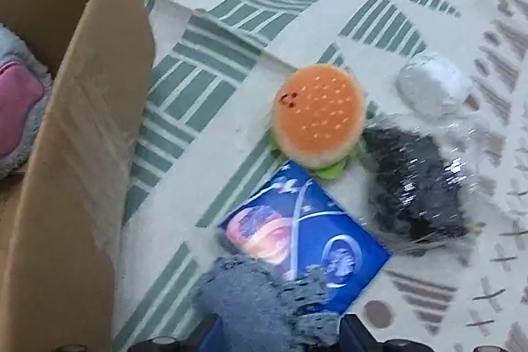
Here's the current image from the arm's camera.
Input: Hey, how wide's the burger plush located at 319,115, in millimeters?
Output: 51 millimeters
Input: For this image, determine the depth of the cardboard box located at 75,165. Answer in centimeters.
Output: 13.0 centimeters
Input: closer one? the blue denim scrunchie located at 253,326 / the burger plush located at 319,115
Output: the blue denim scrunchie
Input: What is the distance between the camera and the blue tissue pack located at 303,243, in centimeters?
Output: 19.6 centimeters
